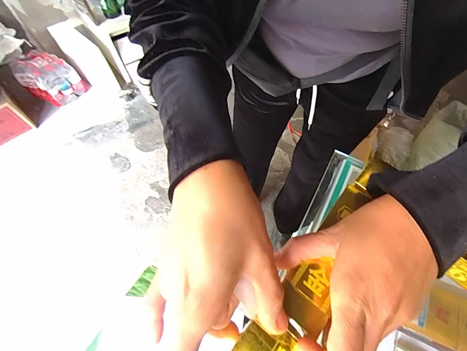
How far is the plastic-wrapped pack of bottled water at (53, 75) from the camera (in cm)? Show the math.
Opposite edges: (21, 55), (73, 100)
Physical size ≈ 35.4 cm
Size in pixels = √((73 - 21)² + (100 - 55)²) = 69 px
Focal length ≈ 270 px
Distance from the camera = focal length × physical size / size in pixels = 270 × 35.4 / 69 = 138.5 cm
